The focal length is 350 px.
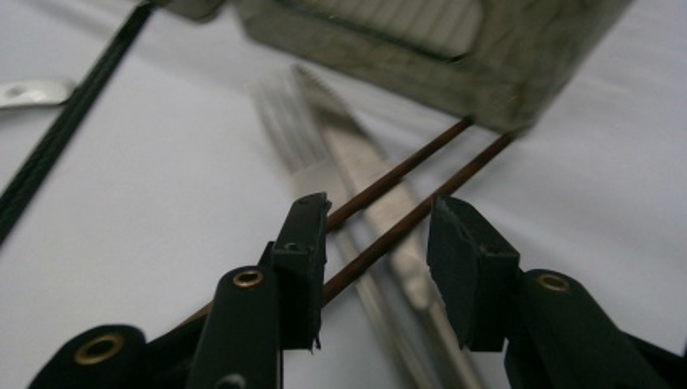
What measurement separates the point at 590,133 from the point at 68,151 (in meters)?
0.235

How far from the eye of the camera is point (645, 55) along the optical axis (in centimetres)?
16.2

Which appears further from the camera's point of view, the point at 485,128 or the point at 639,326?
the point at 485,128

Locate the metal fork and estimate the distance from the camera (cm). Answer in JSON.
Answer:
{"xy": [300, 138], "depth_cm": 15.5}

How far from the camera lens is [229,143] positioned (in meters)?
0.158

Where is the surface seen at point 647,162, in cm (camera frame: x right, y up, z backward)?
(12.4, 1.3, -14.2)

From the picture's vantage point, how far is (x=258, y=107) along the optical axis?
164 millimetres

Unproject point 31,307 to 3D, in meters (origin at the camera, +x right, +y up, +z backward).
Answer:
(-0.122, -0.044, -0.137)

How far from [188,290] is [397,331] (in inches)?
3.14

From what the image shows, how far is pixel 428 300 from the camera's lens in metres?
0.122

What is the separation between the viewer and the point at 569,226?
13.3 centimetres

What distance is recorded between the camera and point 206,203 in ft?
0.484

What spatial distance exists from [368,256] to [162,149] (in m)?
0.105

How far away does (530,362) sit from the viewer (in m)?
0.063

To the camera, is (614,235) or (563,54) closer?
(563,54)

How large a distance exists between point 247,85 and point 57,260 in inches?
4.33

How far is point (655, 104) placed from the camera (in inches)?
6.00

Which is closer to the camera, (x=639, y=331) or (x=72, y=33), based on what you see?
(x=639, y=331)
